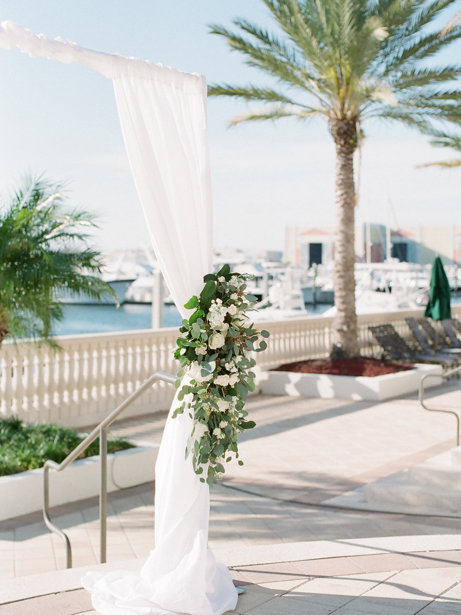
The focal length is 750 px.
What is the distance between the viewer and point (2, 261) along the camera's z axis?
284 inches

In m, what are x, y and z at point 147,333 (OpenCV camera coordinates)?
(-1.24, 0.39, 11.31)

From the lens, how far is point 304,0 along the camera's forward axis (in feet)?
45.7

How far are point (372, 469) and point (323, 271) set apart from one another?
200 ft

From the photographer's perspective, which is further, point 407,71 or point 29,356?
point 407,71

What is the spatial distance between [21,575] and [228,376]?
7.17 ft

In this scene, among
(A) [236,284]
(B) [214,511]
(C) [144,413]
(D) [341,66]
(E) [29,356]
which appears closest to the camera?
(A) [236,284]

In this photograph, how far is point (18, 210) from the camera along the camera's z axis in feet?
24.8

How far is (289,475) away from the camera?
7.66 m

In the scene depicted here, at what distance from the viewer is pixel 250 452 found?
863 centimetres

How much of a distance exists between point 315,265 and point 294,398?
53.8 metres

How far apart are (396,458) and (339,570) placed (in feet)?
13.2

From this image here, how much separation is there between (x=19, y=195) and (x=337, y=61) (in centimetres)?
775

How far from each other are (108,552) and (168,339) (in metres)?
6.31

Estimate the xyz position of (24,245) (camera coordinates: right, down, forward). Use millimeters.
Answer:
(-2013, -602, 7366)

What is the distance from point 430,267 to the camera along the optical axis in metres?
52.0

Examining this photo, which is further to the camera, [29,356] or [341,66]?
[341,66]

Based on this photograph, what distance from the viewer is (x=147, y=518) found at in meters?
6.24

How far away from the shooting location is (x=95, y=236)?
7809 millimetres

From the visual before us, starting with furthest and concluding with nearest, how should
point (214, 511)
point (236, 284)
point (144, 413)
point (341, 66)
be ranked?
point (341, 66) → point (144, 413) → point (214, 511) → point (236, 284)

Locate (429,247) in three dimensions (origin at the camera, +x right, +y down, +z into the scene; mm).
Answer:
(19175, -5782, 72670)

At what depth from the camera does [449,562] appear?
4644 mm
